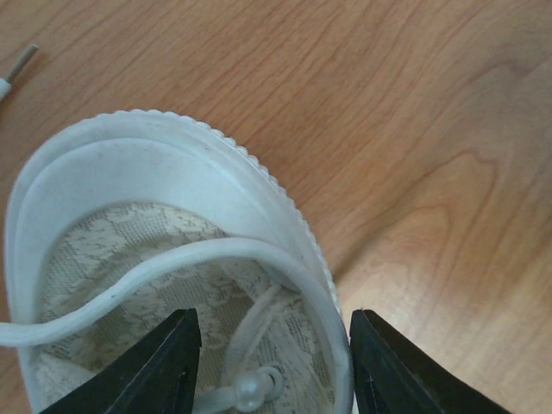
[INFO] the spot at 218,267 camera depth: 3.9 inches.
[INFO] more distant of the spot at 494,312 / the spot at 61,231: The spot at 494,312.
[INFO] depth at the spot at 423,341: 5.5 inches.
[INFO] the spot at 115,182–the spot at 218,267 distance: 1.5 inches.
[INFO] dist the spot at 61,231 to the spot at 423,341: 5.5 inches.
